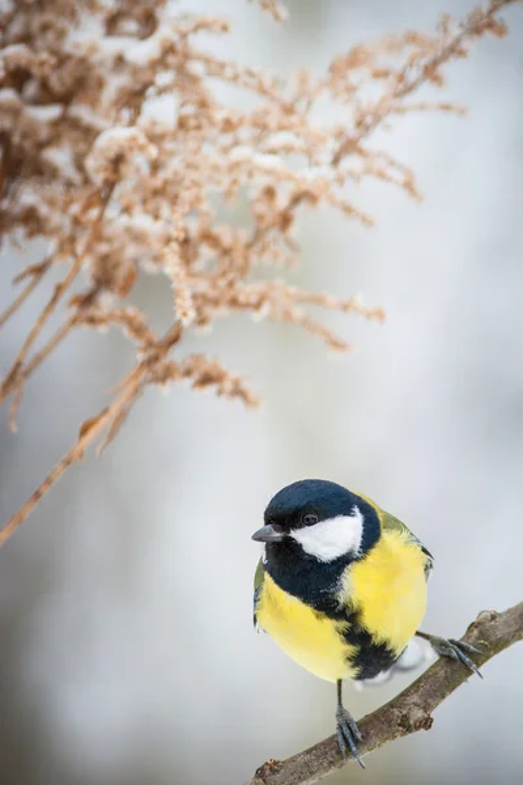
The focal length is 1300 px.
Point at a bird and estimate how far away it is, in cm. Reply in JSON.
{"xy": [344, 589], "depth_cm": 43.3}
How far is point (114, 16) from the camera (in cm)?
48.5
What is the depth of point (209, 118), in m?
0.461
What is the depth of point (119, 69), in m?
0.470
